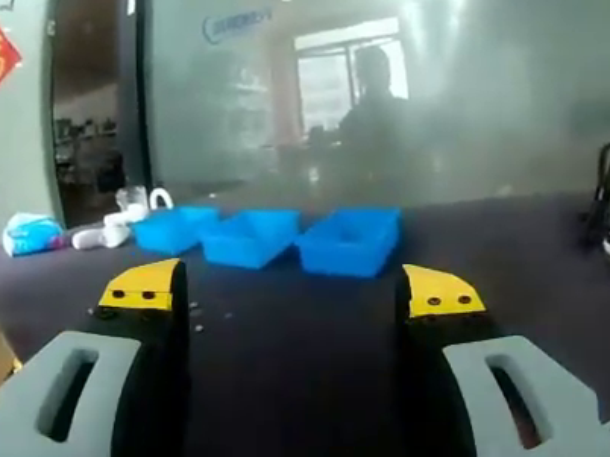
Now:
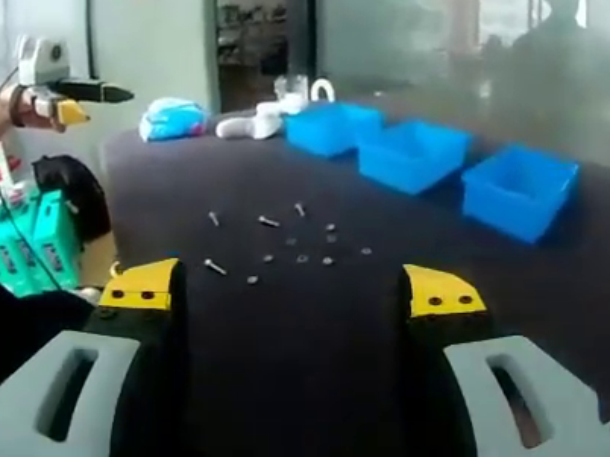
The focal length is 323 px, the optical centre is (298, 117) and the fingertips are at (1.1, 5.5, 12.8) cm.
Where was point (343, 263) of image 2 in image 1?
[213, 327]
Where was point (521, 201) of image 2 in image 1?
[352, 248]
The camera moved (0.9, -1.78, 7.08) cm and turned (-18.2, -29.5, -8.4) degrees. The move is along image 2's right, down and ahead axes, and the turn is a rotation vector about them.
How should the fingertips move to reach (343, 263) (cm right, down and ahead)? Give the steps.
Match in image 1: (213, 327)
Lens distortion: too large to triangulate
Depth by eye ≈ 28.3 cm
Right of the camera ≈ 4.3 cm
Down from the camera ≈ 13.9 cm
Offset = (right, down, depth) - fingertips = (4.3, 13.9, 28.3) - (1.1, 5.5, 12.8) = (3.2, 8.4, 15.5) cm
Between the fingers? no
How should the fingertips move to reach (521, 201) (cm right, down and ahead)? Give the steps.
Match in image 1: (352, 248)
Lens distortion: too large to triangulate
Depth by eye ≈ 27.4 cm
Right of the camera ≈ 23.6 cm
Down from the camera ≈ 8.9 cm
Offset = (right, down, depth) - fingertips = (23.6, 8.9, 27.4) - (1.1, 5.5, 12.8) = (22.5, 3.4, 14.6) cm
Between the fingers? no
